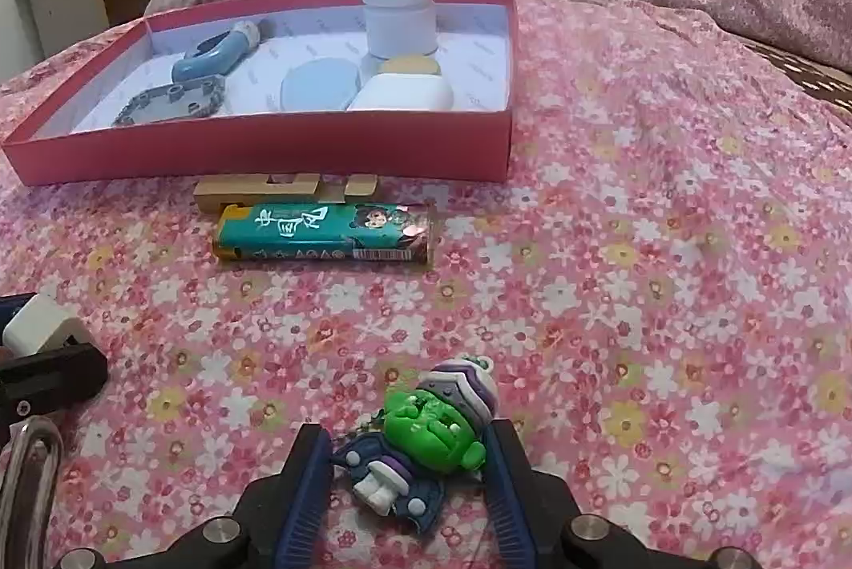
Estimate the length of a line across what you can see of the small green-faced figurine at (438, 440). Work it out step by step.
Physical size ≈ 2.8 cm
Edge pixels: (385, 398), (475, 470)
Apparent size = sqrt((475 - 385)^2 + (470 - 398)^2) = 115 px
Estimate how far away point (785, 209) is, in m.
0.15
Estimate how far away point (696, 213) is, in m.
0.16
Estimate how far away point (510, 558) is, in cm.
8.1
